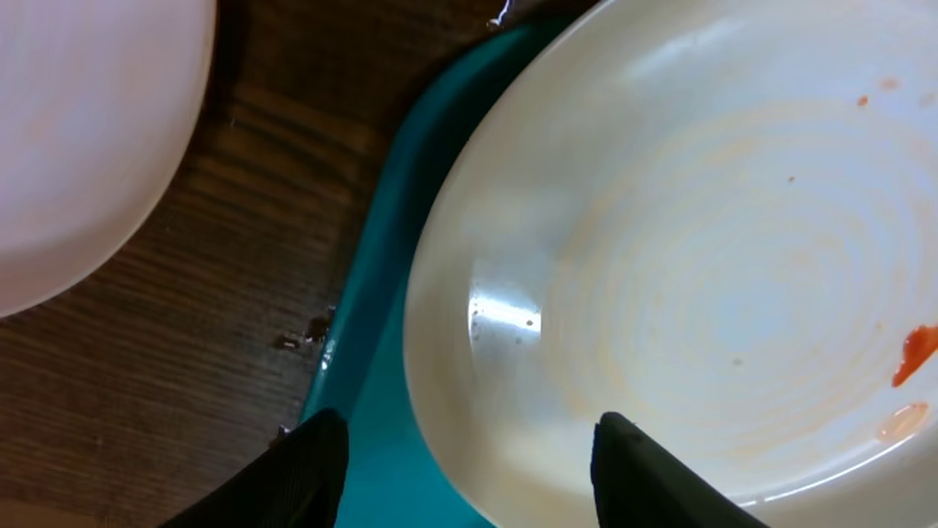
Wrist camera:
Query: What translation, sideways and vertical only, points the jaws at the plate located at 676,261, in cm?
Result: 5.7 centimetres right; 1.6 centimetres up.
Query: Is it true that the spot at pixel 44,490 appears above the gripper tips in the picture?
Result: No.
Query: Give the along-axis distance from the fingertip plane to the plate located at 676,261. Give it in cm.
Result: Roughly 4.7 centimetres.
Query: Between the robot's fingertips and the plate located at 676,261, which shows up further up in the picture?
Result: The plate located at 676,261.
